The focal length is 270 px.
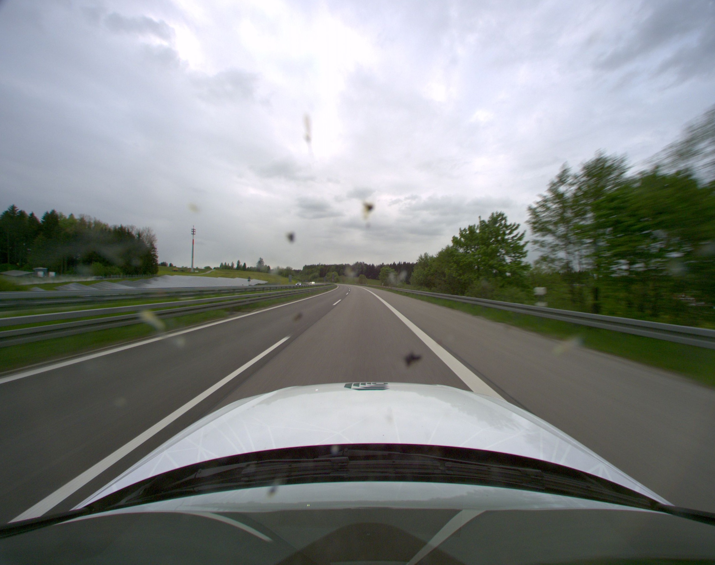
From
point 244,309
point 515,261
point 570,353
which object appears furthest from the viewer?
point 515,261

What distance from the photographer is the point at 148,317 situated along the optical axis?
8641 mm

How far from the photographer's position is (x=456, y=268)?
1312 inches

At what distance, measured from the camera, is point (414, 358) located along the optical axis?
5365 mm

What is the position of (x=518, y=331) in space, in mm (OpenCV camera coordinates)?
(4748, 1518, 8144)

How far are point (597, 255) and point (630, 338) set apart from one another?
36.8 feet

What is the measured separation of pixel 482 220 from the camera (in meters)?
31.3

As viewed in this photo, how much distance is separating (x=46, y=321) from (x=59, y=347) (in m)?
1.45

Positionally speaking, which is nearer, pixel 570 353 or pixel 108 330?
pixel 570 353

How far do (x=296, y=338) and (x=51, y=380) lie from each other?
4.48 m

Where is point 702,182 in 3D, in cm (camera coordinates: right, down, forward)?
(1209, -346, 951)

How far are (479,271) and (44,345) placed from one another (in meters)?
37.9

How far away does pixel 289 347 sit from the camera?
6454 millimetres

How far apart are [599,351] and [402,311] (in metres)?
8.66

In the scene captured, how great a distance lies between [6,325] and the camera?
561 cm

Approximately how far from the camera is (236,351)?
6.15 m

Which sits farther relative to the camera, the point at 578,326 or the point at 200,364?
the point at 578,326

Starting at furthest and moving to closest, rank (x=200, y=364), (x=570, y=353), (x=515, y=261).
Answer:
(x=515, y=261)
(x=570, y=353)
(x=200, y=364)

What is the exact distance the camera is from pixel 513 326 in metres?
9.16

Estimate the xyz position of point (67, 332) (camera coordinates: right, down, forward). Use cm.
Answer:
(-684, 118, 620)

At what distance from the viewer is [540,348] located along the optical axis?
5977 millimetres

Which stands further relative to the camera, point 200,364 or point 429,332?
point 429,332

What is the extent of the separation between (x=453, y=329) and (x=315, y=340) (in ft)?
14.3
